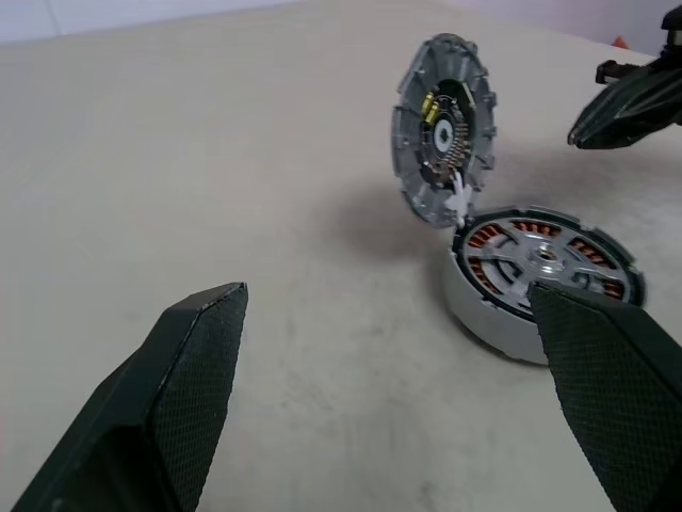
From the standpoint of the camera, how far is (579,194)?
0.288 meters

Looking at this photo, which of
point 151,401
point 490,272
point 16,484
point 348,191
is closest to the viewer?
point 151,401

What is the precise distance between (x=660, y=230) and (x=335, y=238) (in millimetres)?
204

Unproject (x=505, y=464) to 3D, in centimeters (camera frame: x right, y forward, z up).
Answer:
(5.9, 15.1, -7.5)

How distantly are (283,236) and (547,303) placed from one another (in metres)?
0.170

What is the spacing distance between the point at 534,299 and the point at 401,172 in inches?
3.57

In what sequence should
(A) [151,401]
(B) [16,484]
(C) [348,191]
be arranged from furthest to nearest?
(C) [348,191], (B) [16,484], (A) [151,401]

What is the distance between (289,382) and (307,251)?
8.2 centimetres

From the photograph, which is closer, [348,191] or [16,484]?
[16,484]

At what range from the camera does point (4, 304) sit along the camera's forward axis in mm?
200

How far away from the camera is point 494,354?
0.188 m

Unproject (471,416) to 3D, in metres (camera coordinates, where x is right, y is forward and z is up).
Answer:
(0.051, 0.165, -0.063)

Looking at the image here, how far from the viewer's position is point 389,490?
0.144m

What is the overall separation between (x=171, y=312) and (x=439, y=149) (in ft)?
0.517

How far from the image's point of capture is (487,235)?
0.703ft

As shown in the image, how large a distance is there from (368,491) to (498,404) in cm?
6.4

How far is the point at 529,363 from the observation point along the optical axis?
0.606ft

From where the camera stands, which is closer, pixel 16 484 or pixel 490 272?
pixel 16 484

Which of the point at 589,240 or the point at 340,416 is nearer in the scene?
the point at 340,416

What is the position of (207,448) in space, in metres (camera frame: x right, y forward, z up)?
(-0.024, 0.075, -0.034)

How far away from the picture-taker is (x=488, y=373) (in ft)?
0.591

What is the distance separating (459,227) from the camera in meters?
0.212

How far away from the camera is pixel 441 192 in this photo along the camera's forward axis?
20.1 centimetres
